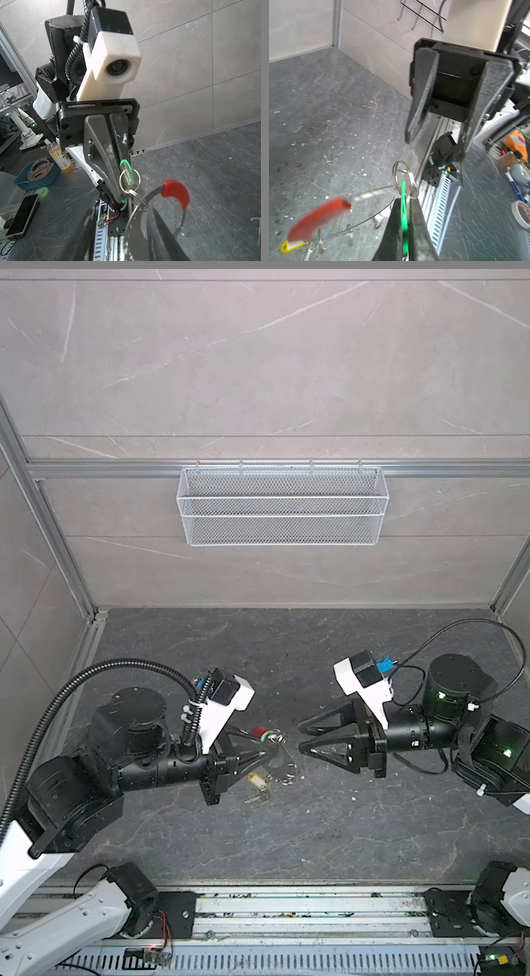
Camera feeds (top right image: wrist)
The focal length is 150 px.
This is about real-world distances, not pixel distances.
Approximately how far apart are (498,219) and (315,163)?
2.194ft

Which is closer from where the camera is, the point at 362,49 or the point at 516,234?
the point at 516,234

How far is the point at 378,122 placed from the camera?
0.616m

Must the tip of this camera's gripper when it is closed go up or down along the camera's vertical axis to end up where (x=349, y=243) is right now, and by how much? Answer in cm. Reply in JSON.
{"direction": "down", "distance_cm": 20.5}

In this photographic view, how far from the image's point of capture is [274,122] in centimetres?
46.6

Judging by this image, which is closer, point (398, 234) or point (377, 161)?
point (398, 234)

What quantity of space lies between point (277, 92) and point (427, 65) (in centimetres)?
61.2

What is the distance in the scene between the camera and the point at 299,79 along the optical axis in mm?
600

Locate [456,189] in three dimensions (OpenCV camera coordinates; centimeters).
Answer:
(22.1, 21.1, 56.0)

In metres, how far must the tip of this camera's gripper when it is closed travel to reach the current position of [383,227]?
0.372

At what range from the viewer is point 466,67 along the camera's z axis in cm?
12.7

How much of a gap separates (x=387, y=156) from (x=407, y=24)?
56.0 centimetres

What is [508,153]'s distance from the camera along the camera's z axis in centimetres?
69.9

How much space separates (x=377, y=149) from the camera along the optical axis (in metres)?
0.542

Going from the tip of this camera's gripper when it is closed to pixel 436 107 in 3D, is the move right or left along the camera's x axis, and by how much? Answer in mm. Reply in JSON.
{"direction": "right", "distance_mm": 38}

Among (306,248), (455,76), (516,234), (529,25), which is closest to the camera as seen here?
(455,76)

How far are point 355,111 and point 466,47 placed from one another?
0.528m

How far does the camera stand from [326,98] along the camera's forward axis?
0.591m

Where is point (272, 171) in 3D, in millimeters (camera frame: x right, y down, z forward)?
(-321, 98, 394)

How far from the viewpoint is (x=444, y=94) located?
0.516ft

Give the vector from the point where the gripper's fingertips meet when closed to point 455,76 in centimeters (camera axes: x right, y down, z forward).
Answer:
(5.0, -9.6, 4.1)

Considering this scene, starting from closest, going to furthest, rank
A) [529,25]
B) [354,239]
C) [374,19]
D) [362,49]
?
[354,239] → [529,25] → [374,19] → [362,49]

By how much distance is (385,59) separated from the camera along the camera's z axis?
0.799 m

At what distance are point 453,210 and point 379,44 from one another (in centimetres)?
78.7

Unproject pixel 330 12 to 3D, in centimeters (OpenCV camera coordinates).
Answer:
(-34.2, -55.2, 72.6)

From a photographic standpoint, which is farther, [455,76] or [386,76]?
[386,76]

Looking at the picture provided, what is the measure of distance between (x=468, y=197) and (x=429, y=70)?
0.581 metres
